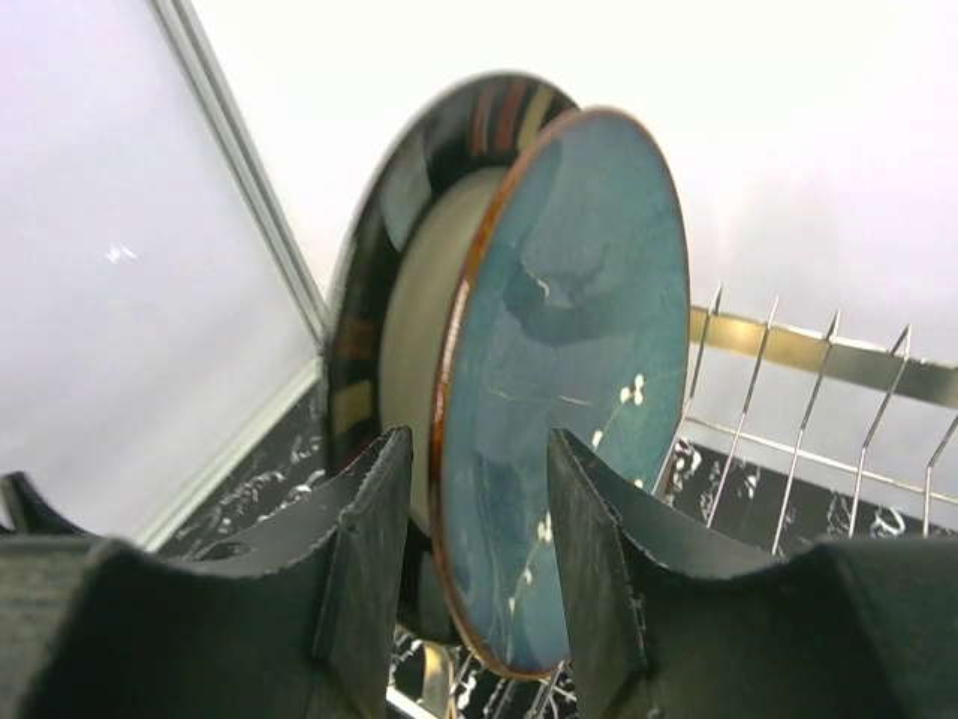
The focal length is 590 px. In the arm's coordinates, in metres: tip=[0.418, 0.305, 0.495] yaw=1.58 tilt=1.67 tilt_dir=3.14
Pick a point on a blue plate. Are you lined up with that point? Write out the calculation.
Blue plate: at (566, 337)
Where the gripper would land if lowered straight down: (505, 551)
Error right in the image ≈ 0.028 m
Error up in the image ≈ 0.070 m
Image right, in the arm's axes = (cos(yaw), sin(yaw)) = (cos(1.58), sin(1.58)) = (-0.009, 1.000)
Image up, in the arm's axes = (-sin(yaw), cos(yaw)) = (-1.000, -0.009)
Move = error right * image right + error up * image up = 0.028 * (-0.009, 1.000) + 0.070 * (-1.000, -0.009) = (-0.070, 0.027) m
Goal = tip + move = (0.418, 0.305) + (-0.070, 0.027) = (0.348, 0.332) m
Length of the move = sqrt((-0.070)^2 + 0.027^2) = 0.075 m
Lined up (within 0.02 m)? 0.075 >= 0.02, so no
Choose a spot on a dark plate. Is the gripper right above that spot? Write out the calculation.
Dark plate: at (476, 126)
Where the gripper would land if lowered straight down: (505, 551)
Error right in the image ≈ 0.005 m (measured parallel to the ground, though from here the point appears left of the landing spot)
Error up in the image ≈ 0.102 m
Image right, in the arm's axes = (cos(yaw), sin(yaw)) = (cos(1.58), sin(1.58)) = (-0.009, 1.000)
Image up, in the arm's axes = (-sin(yaw), cos(yaw)) = (-1.000, -0.009)
Move = error right * image right + error up * image up = 0.005 * (-0.009, 1.000) + 0.102 * (-1.000, -0.009) = (-0.102, 0.004) m
Goal = tip + move = (0.418, 0.305) + (-0.102, 0.004) = (0.316, 0.309) m
Length of the move = sqrt((-0.102)^2 + 0.004^2) = 0.102 m
Lined up (within 0.02 m)? 0.102 >= 0.02, so no
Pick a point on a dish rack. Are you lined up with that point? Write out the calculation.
Dish rack: at (883, 375)
Where the gripper would land if lowered straight down: (505, 551)
Error right in the image ≈ 0.194 m
Error up in the image ≈ 0.120 m
Image right, in the arm's axes = (cos(yaw), sin(yaw)) = (cos(1.58), sin(1.58)) = (-0.009, 1.000)
Image up, in the arm's axes = (-sin(yaw), cos(yaw)) = (-1.000, -0.009)
Move = error right * image right + error up * image up = 0.194 * (-0.009, 1.000) + 0.120 * (-1.000, -0.009) = (-0.122, 0.193) m
Goal = tip + move = (0.418, 0.305) + (-0.122, 0.193) = (0.296, 0.498) m
Length of the move = sqrt((-0.122)^2 + 0.193^2) = 0.228 m
Lined up (within 0.02 m)? 0.228 >= 0.02, so no
